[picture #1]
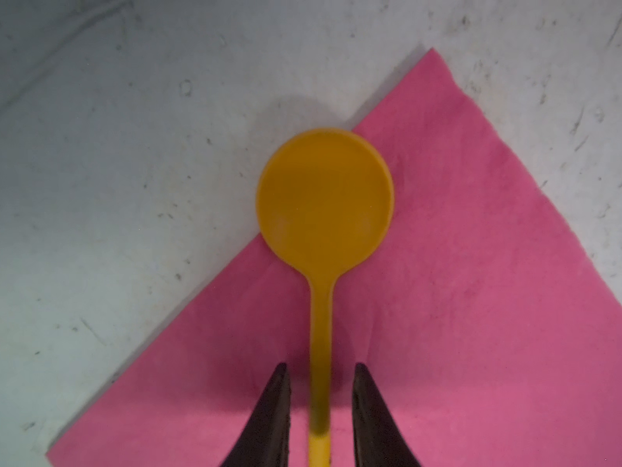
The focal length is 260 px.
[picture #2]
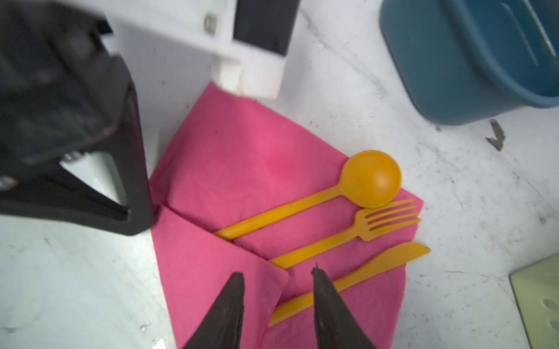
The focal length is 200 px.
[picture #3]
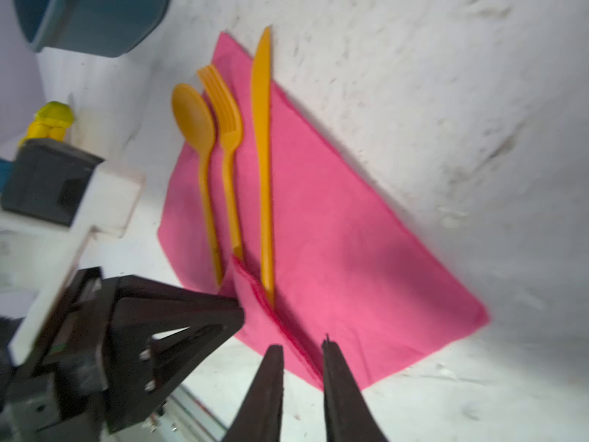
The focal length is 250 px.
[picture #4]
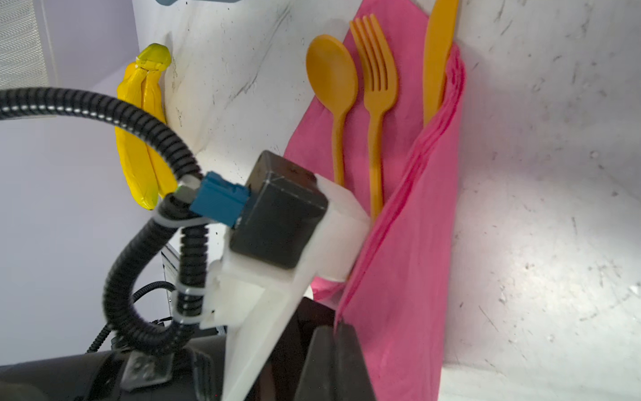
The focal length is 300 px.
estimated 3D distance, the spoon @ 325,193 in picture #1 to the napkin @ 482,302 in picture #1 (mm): 71
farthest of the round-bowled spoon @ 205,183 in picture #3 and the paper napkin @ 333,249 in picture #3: round-bowled spoon
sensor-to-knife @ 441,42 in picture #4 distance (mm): 134
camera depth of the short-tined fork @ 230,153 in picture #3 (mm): 166
